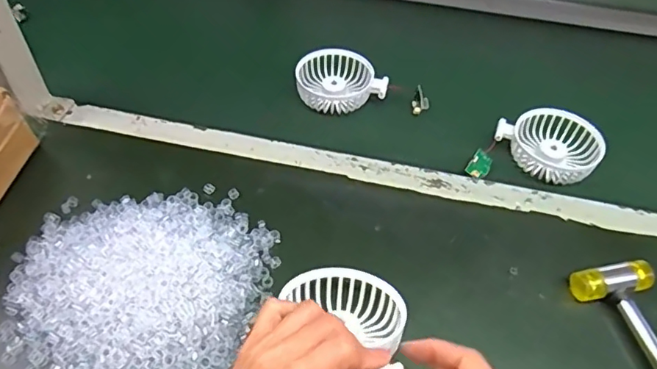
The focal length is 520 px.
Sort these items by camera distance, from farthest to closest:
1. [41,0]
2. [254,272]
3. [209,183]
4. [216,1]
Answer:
[216,1], [41,0], [209,183], [254,272]

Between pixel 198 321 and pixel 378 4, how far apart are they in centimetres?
68.0

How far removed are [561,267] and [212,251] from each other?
293 mm

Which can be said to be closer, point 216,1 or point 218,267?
point 218,267

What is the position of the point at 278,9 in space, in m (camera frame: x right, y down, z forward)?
(-0.084, -0.292, 0.875)

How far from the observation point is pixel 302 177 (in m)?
0.503

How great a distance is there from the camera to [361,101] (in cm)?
59.9

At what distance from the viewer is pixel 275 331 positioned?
329 mm

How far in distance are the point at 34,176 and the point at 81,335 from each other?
19.1 centimetres

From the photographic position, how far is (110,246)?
0.412m

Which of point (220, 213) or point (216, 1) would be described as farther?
point (216, 1)

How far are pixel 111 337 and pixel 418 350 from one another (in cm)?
21.9

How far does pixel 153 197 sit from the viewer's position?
467 millimetres

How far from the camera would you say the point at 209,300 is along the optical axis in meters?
0.398

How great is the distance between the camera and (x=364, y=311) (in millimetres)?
407

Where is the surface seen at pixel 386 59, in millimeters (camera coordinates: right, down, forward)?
(105, -228, 955)

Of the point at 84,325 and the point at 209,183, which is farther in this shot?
the point at 209,183

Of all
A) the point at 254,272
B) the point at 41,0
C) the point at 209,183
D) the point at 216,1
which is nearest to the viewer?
the point at 254,272

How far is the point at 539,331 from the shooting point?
1.340ft

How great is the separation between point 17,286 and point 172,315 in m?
0.132

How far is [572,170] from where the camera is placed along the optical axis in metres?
0.534

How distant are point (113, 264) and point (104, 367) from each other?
0.246ft

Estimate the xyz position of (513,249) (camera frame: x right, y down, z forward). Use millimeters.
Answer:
(161, 57, 456)
